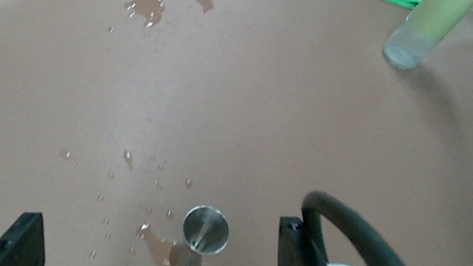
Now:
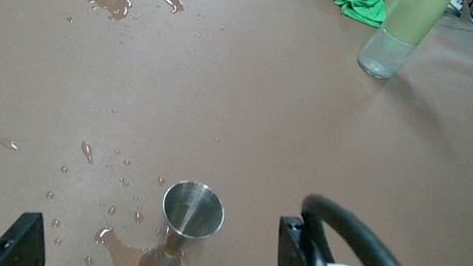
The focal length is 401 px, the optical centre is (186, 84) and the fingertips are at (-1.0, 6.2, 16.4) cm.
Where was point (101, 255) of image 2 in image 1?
[141, 246]
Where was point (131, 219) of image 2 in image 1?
[164, 217]
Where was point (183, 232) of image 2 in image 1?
[197, 246]
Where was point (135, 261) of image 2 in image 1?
[167, 251]
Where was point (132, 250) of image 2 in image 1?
[164, 242]
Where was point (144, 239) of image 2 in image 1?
[174, 234]
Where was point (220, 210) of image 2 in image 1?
[226, 230]
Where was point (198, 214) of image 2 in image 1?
[211, 229]
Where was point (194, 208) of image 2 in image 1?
[208, 225]
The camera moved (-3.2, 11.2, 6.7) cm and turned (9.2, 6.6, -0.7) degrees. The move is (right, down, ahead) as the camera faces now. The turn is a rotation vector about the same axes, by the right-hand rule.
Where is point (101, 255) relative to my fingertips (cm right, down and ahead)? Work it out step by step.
Same point in image 1: (141, 246)
Lens distortion: small
Without the rotation = (141, 246) rotated by (-9.2, -6.6, 0.7) degrees = (85, 331)
Parallax in y = 331 − 255 = 76 px
Pixels from centre = 331 − 84 = 247 px
Depth = (focal length × move down − pixels from centre × move ahead) / parallax = (401 × 11.2 − 247 × 6.7) / 76 = (4491.2 − 1654.9) / 76 = 2836.3 / 76 = 37.3 cm
Right of the camera = (x − centre x) × depth / focal length = (101 − 186) × 37.3 / 401 = -7.9 cm
Down from the camera = (y − centre y) × depth / focal length = (255 − 84) × 37.3 / 401 = 15.9 cm
Offset = (right, down, depth) − fingertips = (-7.9, 15.9, 37.3) − (-1.0, 6.2, 16.4) = (-6.9, 9.7, 20.9) cm
Between the fingers? no
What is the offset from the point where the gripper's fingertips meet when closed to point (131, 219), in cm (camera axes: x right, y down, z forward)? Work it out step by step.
Same point in image 1: (164, 217)
Lens distortion: small
Without the rotation = (164, 217) rotated by (-9.2, -6.6, 0.7) degrees = (112, 295)
Parallax in y = 295 − 219 = 76 px
Pixels from centre = 295 − 84 = 211 px
Depth = (focal length × move down − pixels from centre × move ahead) / parallax = (401 × 11.2 − 211 × 6.7) / 76 = (4491.2 − 1413.7) / 76 = 3077.5 / 76 = 40.5 cm
Right of the camera = (x − centre x) × depth / focal length = (131 − 186) × 40.5 / 401 = -5.6 cm
Down from the camera = (y − centre y) × depth / focal length = (219 − 84) × 40.5 / 401 = 13.6 cm
Offset = (right, down, depth) − fingertips = (-5.6, 13.6, 40.5) − (-1.0, 6.2, 16.4) = (-4.6, 7.4, 24.1) cm
Between the fingers? no
